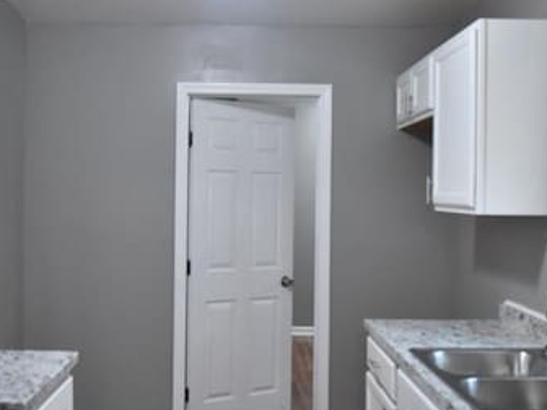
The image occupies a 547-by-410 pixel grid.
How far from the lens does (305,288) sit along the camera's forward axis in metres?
6.96

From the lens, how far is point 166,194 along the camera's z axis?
3747mm

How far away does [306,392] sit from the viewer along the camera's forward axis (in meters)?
5.06

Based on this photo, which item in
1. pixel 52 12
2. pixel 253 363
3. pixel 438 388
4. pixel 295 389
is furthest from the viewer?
pixel 295 389

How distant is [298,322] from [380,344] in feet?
13.4

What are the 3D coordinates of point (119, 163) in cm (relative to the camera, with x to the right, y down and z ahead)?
(-91, -24, 372)

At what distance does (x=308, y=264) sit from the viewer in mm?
6874

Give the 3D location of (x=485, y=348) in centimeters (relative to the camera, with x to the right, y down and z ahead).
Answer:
(80, 55, 256)

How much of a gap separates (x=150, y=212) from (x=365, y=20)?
165 centimetres

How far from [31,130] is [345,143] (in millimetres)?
1854

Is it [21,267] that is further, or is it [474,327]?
[21,267]

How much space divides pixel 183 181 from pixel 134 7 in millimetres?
1007

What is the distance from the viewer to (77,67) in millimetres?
3701

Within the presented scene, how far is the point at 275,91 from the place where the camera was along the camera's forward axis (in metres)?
3.80

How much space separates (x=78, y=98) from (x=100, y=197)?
60 centimetres

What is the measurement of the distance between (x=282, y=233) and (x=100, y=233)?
1177 millimetres

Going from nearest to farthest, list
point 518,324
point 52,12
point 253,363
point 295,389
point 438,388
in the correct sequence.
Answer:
1. point 438,388
2. point 518,324
3. point 52,12
4. point 253,363
5. point 295,389

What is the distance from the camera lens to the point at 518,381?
2.20 m

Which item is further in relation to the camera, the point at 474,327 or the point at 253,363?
the point at 253,363

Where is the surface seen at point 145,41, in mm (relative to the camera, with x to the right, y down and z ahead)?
(-755, -963, 3733)

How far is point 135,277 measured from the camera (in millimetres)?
3733

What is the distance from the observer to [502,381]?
219cm

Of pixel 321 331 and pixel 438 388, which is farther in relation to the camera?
pixel 321 331
